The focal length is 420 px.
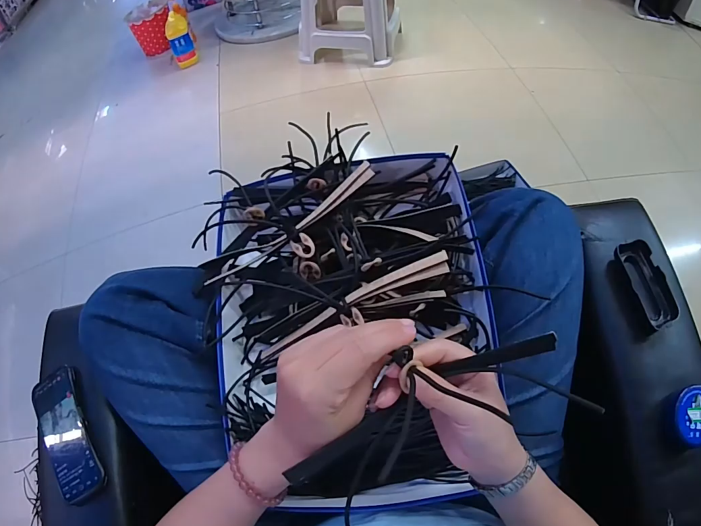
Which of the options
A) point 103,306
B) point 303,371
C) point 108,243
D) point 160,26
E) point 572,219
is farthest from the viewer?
point 160,26

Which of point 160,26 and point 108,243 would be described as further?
point 160,26

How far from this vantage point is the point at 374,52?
1.450 meters

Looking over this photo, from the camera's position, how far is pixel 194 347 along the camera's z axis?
1.291 feet

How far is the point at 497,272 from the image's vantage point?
0.412 m

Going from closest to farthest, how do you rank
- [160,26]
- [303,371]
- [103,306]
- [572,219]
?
1. [303,371]
2. [103,306]
3. [572,219]
4. [160,26]

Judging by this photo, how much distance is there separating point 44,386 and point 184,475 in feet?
0.724

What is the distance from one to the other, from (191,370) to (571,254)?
422 millimetres

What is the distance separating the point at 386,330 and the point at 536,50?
1905 millimetres

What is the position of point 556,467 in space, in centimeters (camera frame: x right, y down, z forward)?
(26.2, 25.2, 43.0)

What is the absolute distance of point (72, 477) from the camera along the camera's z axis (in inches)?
13.65

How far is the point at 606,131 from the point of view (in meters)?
1.383

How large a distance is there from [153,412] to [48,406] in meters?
0.170

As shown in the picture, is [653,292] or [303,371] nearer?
[303,371]

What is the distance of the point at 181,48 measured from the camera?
1.491m

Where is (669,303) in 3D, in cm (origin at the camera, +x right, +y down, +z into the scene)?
(37.6, 3.5, 38.2)

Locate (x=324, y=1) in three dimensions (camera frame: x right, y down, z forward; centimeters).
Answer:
(-12.1, -115.4, 155.9)

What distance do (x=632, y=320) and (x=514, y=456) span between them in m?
0.253

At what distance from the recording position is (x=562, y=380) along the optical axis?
0.404 metres

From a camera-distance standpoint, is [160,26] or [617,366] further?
[160,26]

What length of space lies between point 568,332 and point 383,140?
0.973 metres

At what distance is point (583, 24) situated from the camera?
1608 mm

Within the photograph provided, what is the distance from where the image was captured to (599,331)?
1.387ft
